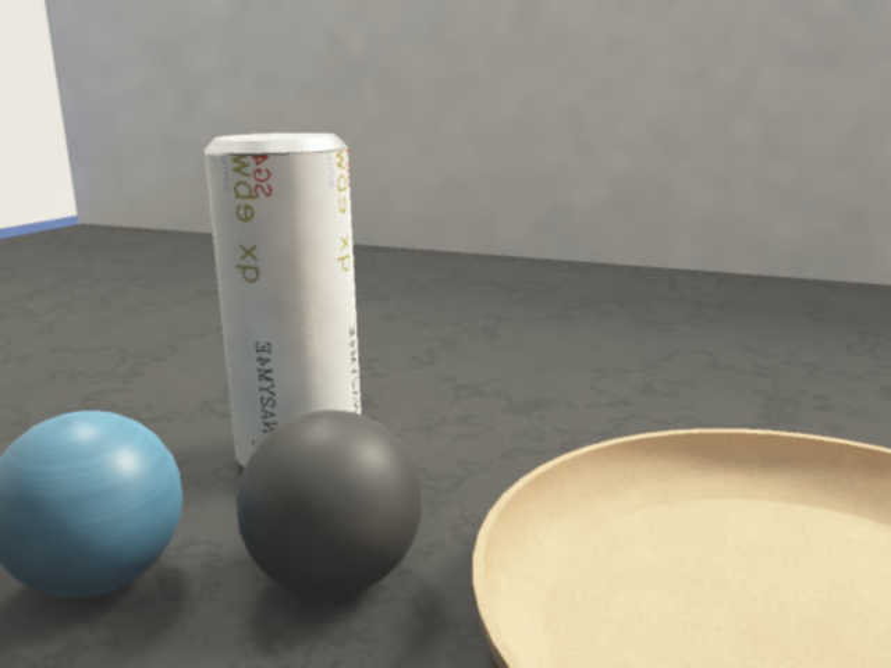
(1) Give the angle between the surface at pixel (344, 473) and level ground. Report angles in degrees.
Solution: 49
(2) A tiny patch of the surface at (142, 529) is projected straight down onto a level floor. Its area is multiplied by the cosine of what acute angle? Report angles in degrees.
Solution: 89
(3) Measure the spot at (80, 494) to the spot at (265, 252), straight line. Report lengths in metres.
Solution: 0.106
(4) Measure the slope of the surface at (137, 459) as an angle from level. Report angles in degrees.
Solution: 50
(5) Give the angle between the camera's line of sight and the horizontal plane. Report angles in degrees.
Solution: 17
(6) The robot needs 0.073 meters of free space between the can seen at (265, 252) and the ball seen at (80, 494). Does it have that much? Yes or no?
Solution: No.
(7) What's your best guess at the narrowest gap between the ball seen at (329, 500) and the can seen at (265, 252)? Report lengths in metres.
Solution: 0.040
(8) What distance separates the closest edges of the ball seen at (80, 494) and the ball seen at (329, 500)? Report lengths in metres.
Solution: 0.020
